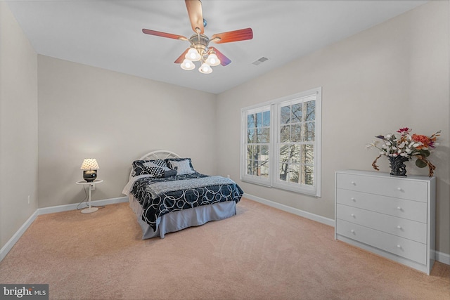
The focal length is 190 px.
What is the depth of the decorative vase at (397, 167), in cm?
215.8
